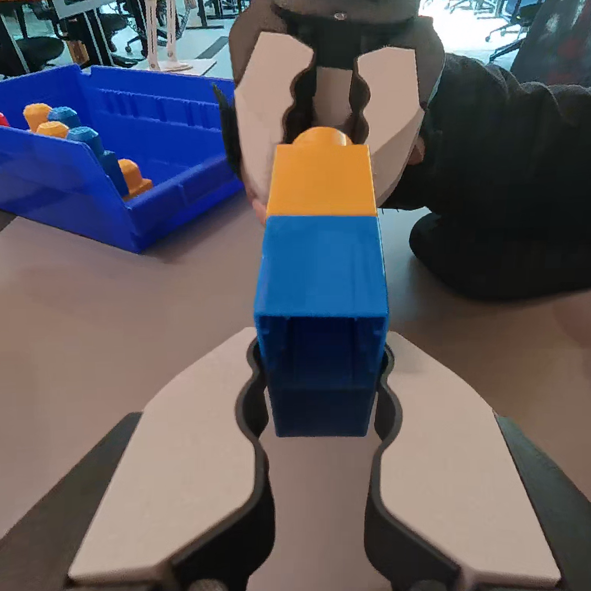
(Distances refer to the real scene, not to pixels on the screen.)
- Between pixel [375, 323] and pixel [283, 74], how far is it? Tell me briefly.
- Around 14.0cm.
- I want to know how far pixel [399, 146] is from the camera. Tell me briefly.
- Close to 17.8cm.
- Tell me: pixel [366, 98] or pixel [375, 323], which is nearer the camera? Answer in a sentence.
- Pretty sure it's pixel [375, 323].
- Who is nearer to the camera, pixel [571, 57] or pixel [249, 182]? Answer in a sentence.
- Pixel [249, 182] is in front.
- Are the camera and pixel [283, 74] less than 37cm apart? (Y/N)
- Y.
